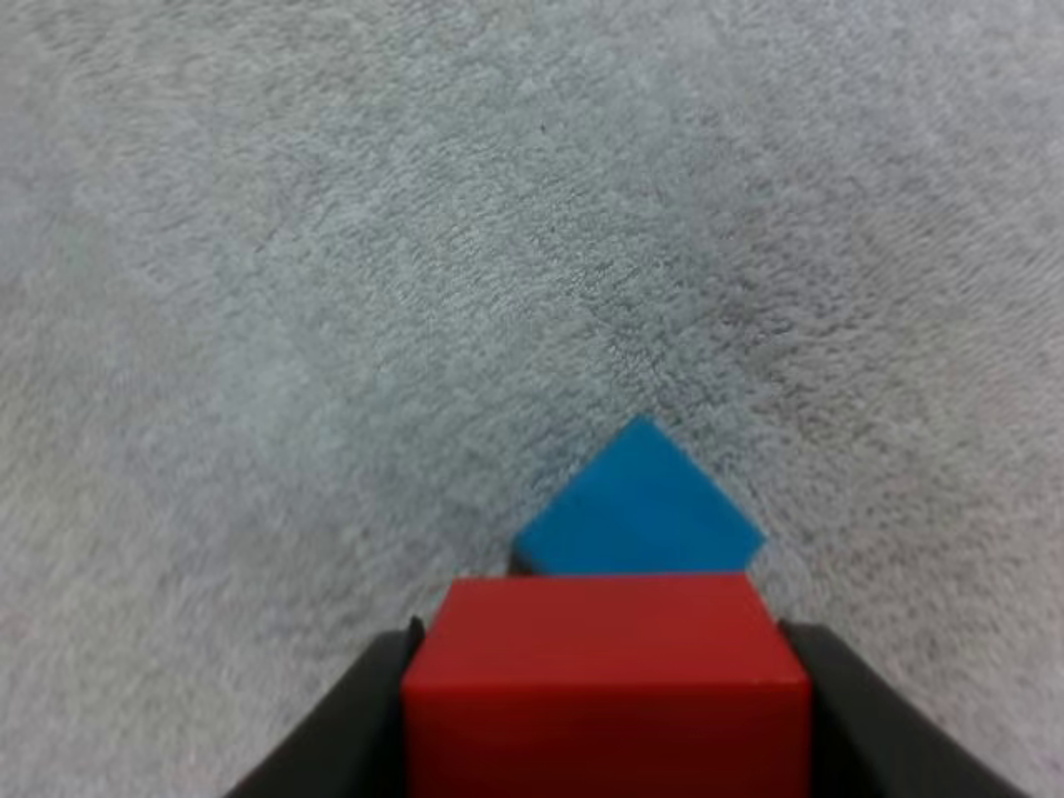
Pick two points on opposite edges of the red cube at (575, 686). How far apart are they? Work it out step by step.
Actual size ≈ 3.7 cm
Opposite edges: (403, 686), (808, 686)
Size in the image = 808 - 403 = 405 px
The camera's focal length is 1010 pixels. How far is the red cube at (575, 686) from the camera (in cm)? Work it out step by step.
Depth = focal length × actual size / size in the image = 1010 × 3.7 / 405 = 9.2 cm
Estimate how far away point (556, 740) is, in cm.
9.4
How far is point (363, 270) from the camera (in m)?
0.265
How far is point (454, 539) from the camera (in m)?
0.253
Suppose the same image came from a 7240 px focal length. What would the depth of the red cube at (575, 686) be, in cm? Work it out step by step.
Depth = focal length × actual size / size in the image = 7240 × 3.7 / 405 = 66.1 cm
